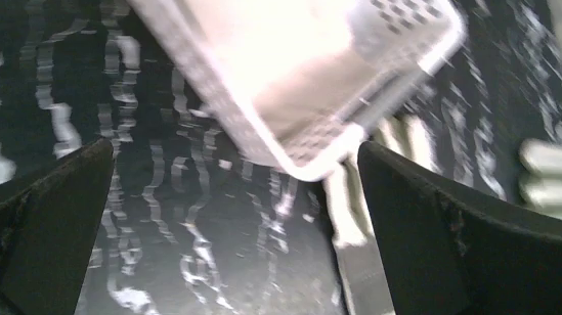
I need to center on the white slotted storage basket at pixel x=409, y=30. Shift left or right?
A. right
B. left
A
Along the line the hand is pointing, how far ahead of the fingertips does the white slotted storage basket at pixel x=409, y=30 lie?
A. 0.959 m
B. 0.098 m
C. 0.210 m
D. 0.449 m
C
